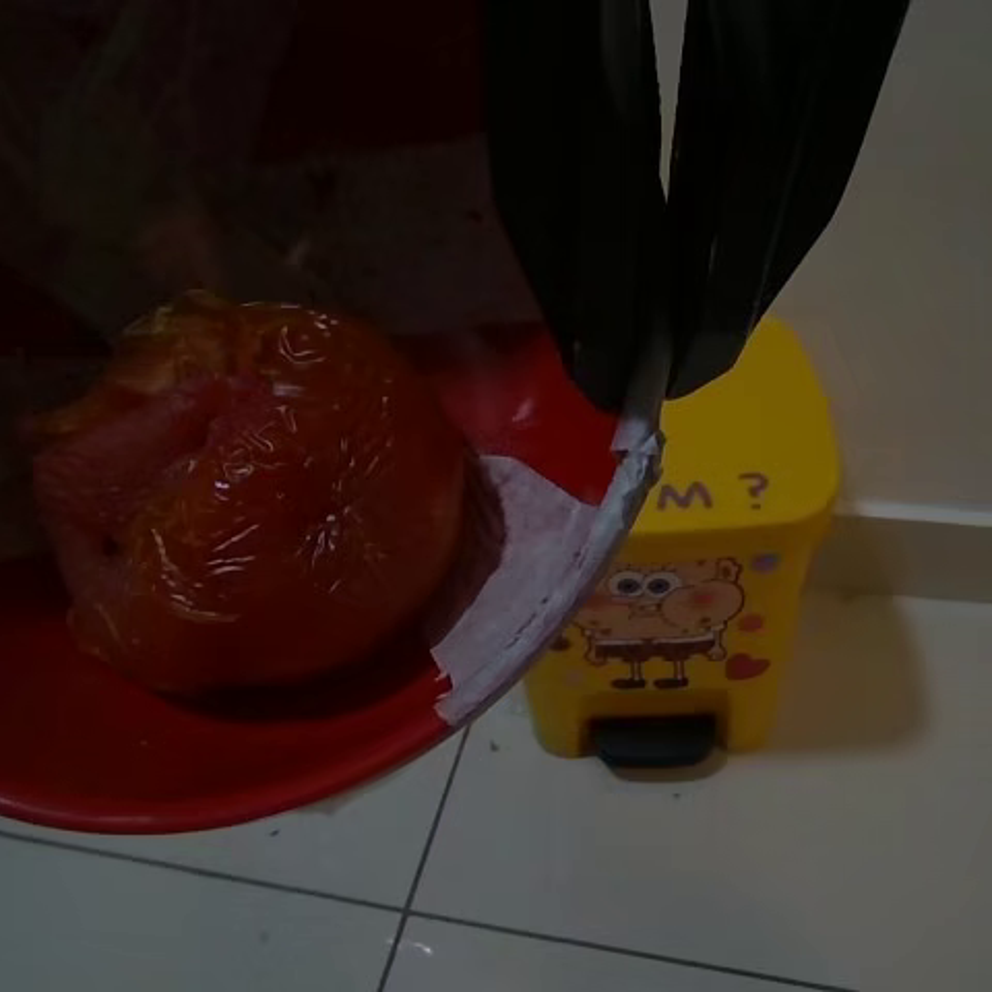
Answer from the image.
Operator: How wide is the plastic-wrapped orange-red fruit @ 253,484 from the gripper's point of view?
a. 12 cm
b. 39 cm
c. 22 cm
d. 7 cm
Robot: d
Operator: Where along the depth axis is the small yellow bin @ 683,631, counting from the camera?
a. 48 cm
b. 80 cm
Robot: a
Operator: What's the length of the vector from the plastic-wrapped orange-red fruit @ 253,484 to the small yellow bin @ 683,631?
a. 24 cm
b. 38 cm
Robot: b
